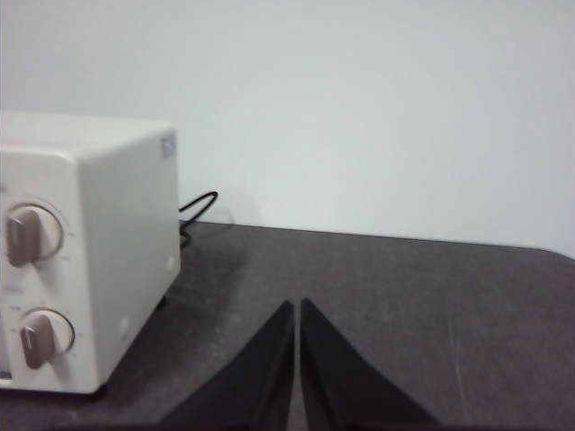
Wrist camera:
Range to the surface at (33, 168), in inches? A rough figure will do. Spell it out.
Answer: ten inches
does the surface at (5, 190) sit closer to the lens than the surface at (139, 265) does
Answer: yes
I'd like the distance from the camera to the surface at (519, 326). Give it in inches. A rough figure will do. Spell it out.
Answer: nineteen inches
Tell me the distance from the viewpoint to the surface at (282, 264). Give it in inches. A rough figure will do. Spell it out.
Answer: twenty-four inches
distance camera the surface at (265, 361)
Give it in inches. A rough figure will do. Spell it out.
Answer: three inches
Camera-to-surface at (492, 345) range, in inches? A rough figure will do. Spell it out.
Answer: seventeen inches
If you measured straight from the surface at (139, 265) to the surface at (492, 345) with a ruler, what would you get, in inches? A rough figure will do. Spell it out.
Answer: fifteen inches
